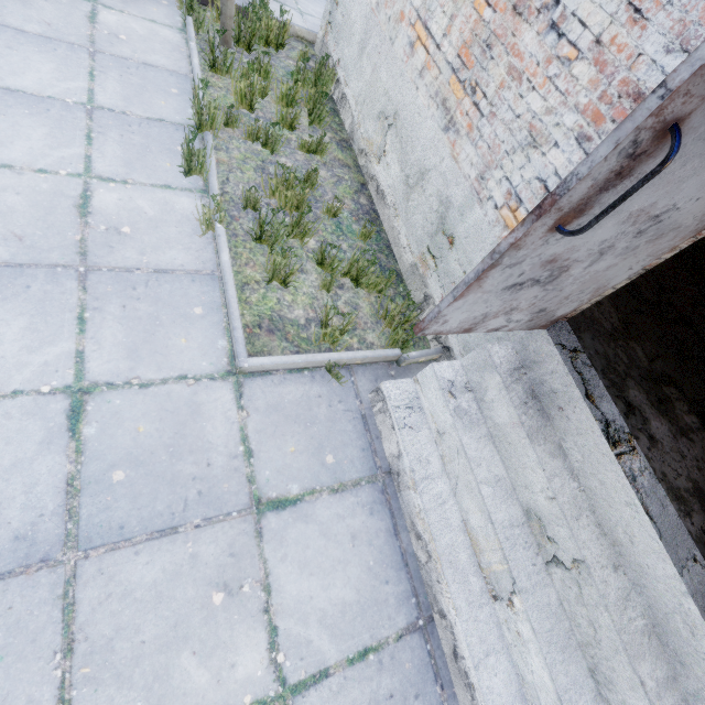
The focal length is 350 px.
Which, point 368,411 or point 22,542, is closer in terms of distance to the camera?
point 22,542

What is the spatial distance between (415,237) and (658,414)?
2.63 meters

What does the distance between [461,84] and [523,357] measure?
2489mm

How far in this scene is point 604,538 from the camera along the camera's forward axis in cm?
227

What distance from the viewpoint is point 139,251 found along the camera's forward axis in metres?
2.95

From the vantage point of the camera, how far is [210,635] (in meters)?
2.01

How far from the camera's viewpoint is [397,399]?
2889mm

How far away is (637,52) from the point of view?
1989 millimetres

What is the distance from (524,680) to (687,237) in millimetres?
2752

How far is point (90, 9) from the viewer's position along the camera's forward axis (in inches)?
163

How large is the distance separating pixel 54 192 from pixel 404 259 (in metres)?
3.27

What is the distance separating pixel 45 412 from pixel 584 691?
12.0 feet

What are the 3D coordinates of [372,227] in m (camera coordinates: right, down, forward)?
(0.25, -1.52, 4.29)

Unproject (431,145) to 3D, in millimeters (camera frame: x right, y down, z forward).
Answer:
(789, -2070, 3533)

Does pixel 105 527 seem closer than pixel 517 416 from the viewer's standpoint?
Yes

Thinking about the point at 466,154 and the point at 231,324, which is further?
the point at 466,154

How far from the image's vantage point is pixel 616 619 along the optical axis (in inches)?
79.9

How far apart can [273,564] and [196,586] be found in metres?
0.46

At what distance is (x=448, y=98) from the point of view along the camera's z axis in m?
3.28

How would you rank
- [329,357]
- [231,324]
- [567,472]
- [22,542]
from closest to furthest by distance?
[22,542]
[567,472]
[231,324]
[329,357]

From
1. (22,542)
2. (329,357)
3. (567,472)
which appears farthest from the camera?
(329,357)

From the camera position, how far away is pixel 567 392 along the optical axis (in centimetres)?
246

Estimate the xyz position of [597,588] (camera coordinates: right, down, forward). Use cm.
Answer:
(144, 139, 208)
